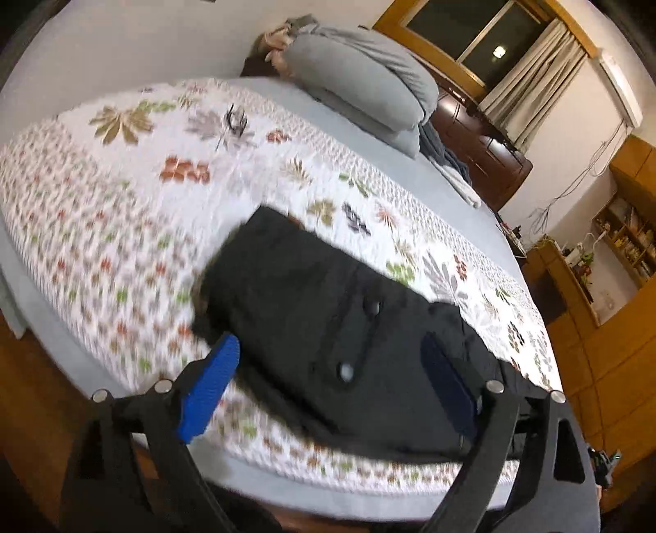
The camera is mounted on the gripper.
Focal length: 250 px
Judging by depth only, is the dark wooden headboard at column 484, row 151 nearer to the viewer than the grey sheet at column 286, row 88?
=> no
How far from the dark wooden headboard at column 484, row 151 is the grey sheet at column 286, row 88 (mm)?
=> 1594 mm or so.
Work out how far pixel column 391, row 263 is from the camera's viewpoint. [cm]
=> Pixel column 391, row 263 sits about 46.2 cm away.
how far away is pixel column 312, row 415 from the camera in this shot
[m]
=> Somewhere near 0.183 m.
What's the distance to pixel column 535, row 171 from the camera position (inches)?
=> It's 62.3 in away.
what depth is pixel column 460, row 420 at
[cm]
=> Approximately 6.7 cm.
